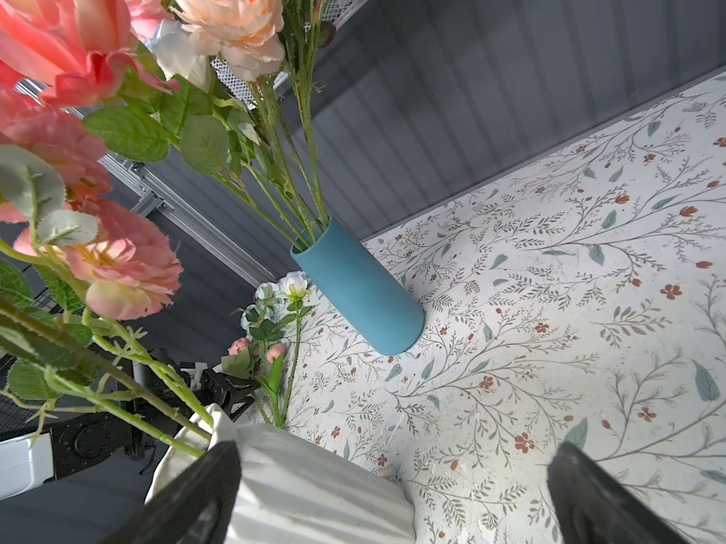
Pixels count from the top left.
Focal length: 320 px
**Question:** The white ribbed vase at [301, 474] doesn't move. Which direction in the frame, up or down, does the blue vase at [360, 291] have to travel to reach it?
**Answer:** Down.

**Question:** i need to know: does the blue vase at [360, 291] go farther from the camera or closer to the camera when it's moved to the white ribbed vase at [301, 474]?
**Answer:** Closer.

**Question:** What lateral direction should the gripper take to retreat from the blue vase at [360, 291]?
**Answer:** Right.

